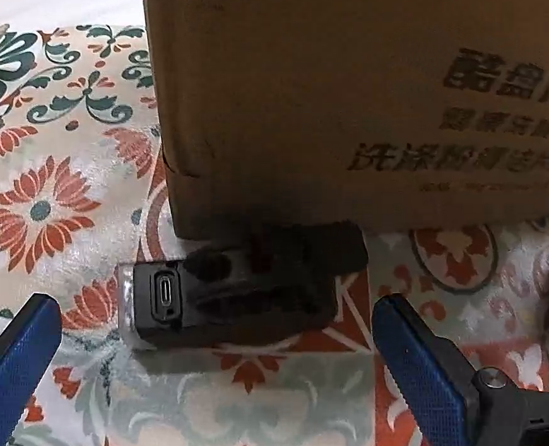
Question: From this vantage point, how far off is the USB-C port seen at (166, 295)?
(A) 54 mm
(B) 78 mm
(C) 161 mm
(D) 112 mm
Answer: D

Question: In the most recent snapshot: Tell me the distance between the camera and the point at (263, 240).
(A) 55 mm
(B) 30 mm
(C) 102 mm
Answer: C

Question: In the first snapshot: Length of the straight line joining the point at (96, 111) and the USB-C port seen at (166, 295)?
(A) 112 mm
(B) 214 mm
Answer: A

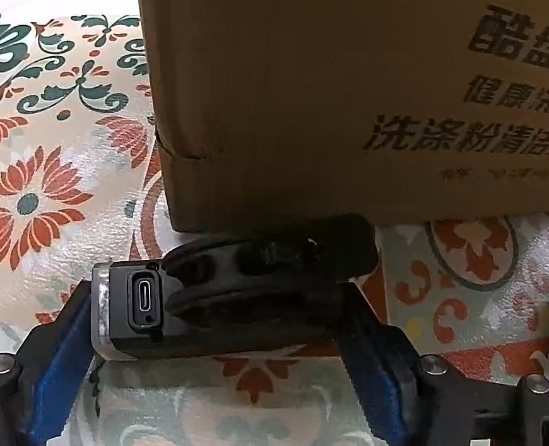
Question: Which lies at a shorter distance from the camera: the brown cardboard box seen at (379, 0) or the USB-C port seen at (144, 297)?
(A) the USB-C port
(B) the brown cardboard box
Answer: B

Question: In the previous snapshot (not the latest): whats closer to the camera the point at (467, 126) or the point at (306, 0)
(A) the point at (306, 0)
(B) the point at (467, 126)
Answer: A

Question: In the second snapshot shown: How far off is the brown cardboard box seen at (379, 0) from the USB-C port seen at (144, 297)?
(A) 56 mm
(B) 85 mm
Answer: B

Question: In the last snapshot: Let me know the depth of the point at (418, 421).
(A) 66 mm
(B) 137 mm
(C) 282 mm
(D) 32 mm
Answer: A

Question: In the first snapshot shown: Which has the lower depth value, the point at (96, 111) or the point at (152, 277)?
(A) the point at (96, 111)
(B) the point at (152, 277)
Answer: B

